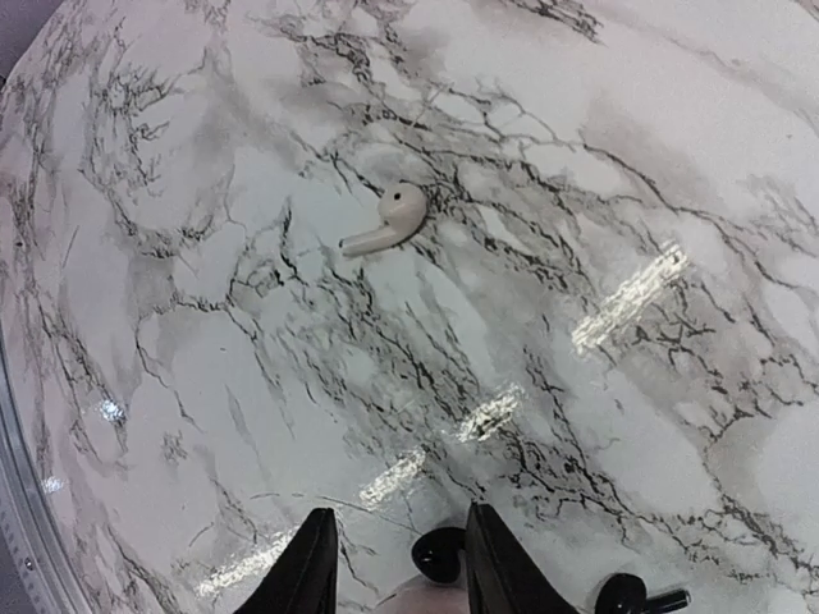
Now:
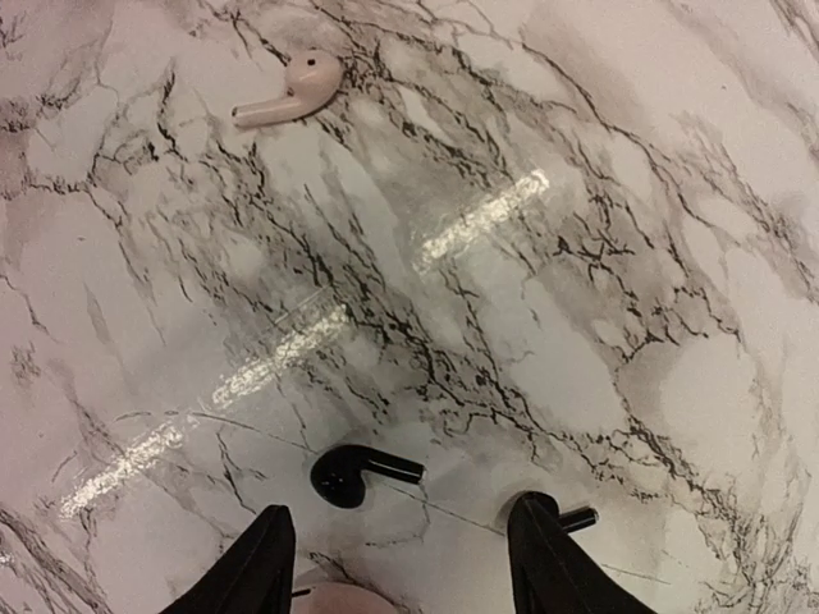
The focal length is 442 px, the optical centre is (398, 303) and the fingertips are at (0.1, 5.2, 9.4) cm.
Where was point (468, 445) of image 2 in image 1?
[559, 529]
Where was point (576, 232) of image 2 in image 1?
[653, 319]
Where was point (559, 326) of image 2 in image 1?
[643, 412]
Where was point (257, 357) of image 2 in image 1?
[371, 450]
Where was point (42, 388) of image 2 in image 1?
[187, 468]
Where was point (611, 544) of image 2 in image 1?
out of view
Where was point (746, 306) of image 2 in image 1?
out of view
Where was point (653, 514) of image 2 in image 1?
[754, 595]
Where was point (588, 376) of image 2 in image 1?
[675, 458]
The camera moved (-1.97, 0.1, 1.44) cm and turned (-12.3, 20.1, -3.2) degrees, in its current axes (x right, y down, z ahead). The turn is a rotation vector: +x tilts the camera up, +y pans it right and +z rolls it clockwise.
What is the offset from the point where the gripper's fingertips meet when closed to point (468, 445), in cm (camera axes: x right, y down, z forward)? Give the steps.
Match in image 1: (559, 529)
Lens distortion: too large to triangulate
Depth by eye ≈ 12.2 cm
Right of the camera ≈ 2.0 cm
Down from the camera ≈ 4.1 cm
From the fingertips = (right, down, depth) − fingertips = (2.0, 4.1, 12.2) − (0.1, 5.2, 9.4) = (1.9, -1.1, 2.8) cm
If I closed now, would that point be between the fingertips? no
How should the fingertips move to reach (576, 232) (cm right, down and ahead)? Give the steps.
Match in image 1: (653, 319)
Lens distortion: too large to triangulate
Depth by eye ≈ 11.9 cm
Right of the camera ≈ 5.1 cm
Down from the camera ≈ -2.1 cm
From the fingertips = (right, down, depth) − fingertips = (5.1, -2.1, 11.9) − (0.1, 5.2, 9.4) = (5.0, -7.3, 2.5) cm
If I closed now, would that point be between the fingertips? no
